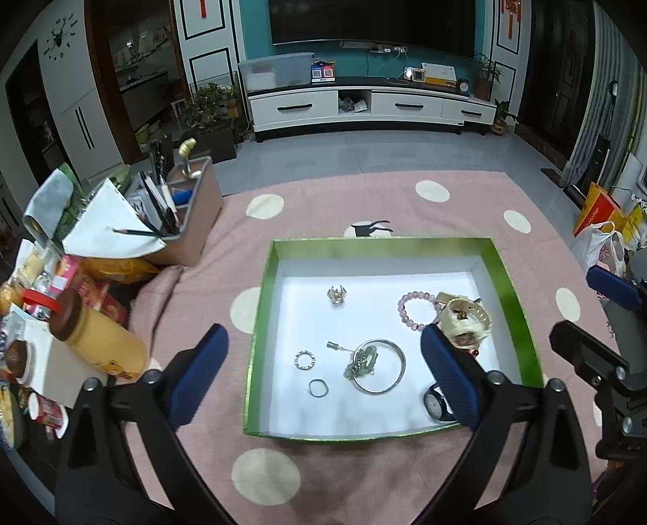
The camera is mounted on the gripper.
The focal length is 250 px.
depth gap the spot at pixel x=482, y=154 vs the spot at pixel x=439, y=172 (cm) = 103.9
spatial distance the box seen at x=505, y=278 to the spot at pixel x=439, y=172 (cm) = 34.1
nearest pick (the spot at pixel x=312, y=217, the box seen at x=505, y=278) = box seen at x=505, y=278
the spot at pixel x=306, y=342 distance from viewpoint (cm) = 27.2
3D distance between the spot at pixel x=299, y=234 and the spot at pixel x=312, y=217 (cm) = 4.3
